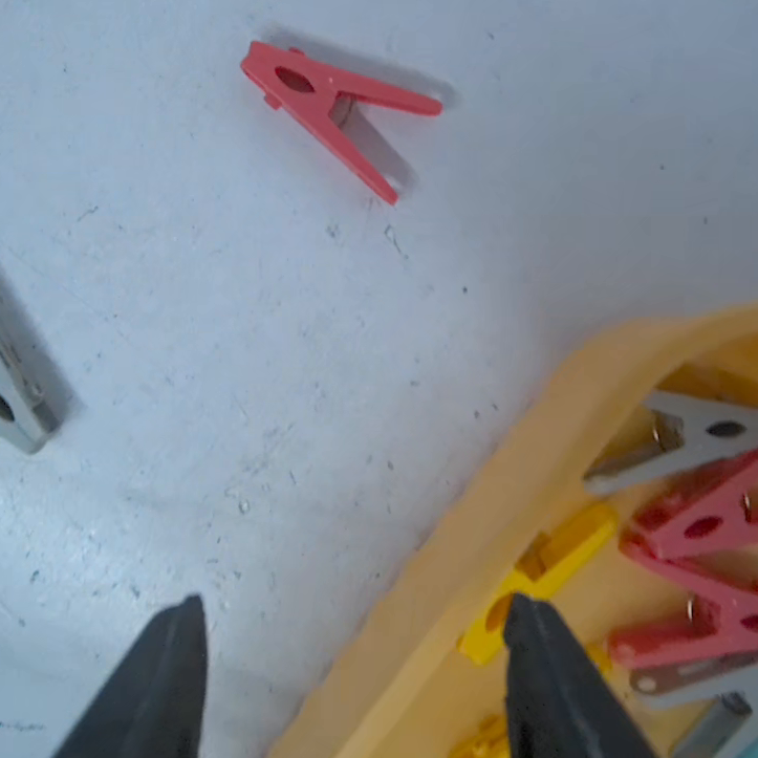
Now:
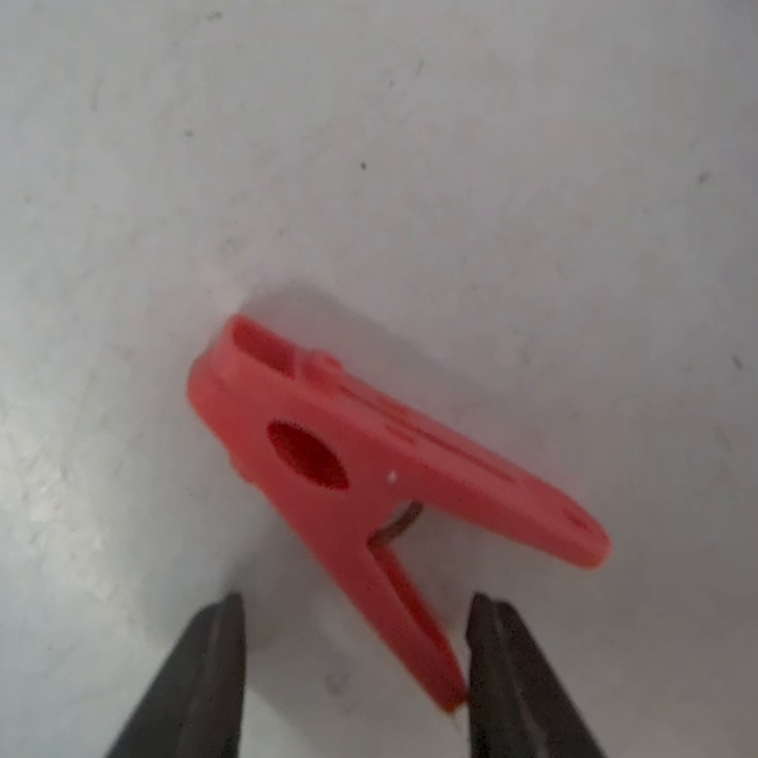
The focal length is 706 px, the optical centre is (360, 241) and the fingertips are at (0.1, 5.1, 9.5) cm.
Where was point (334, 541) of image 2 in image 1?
[313, 118]
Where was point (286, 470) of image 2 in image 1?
[286, 88]
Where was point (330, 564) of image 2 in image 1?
[312, 129]
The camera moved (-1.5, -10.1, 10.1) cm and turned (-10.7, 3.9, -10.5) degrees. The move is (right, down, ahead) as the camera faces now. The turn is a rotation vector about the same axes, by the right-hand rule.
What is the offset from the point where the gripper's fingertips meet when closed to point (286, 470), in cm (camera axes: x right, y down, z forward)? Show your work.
Match in image 1: (286, 88)
Lens distortion: small, but non-square pixels can throw off triangulation
Depth by eye ≈ 8.2 cm
Right of the camera ≈ -0.9 cm
Down from the camera ≈ 2.5 cm
Offset = (right, down, depth) - fingertips = (-0.9, 2.5, 8.2) - (0.1, 5.1, 9.5) = (-1.0, -2.6, -1.3) cm
Between the fingers? no
